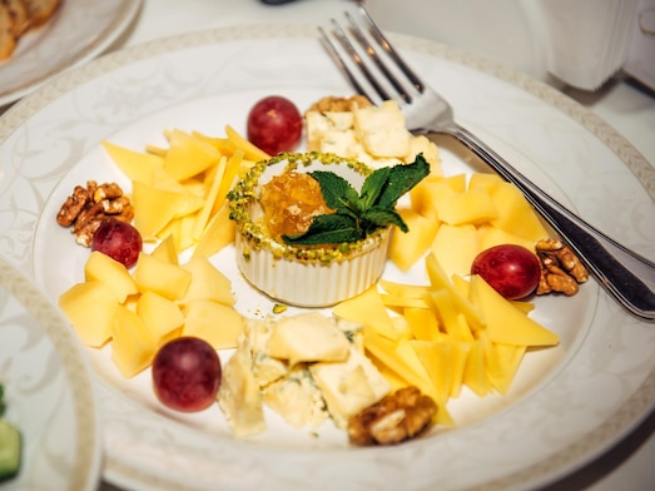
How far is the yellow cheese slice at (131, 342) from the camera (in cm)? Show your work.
Endpoints: (126, 309), (126, 378)
Real size ≈ 2.5 cm
Size in pixels = 378 − 309 = 69 px
Focal length ≈ 880 px
Depth = focal length × real size / size in pixels = 880 × 2.5 / 69 = 31.9 cm
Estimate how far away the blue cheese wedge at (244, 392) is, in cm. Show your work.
Endpoints: (236, 349), (260, 433)
Real size ≈ 3.0 cm
Size in pixels = √((260 − 236)² + (433 − 349)²) = 87 px
Depth = focal length × real size / size in pixels = 880 × 3.0 / 87 = 30.3 cm
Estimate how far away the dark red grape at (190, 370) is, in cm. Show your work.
Endpoints: (186, 336), (186, 412)
Real size ≈ 2.6 cm
Size in pixels = 412 − 336 = 76 px
Depth = focal length × real size / size in pixels = 880 × 2.6 / 76 = 30.1 cm
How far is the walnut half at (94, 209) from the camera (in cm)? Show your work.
Endpoints: (59, 225), (121, 189)
Real size ≈ 3.1 cm
Size in pixels = √((121 − 59)² + (225 − 189)²) = 72 px
Depth = focal length × real size / size in pixels = 880 × 3.1 / 72 = 37.9 cm
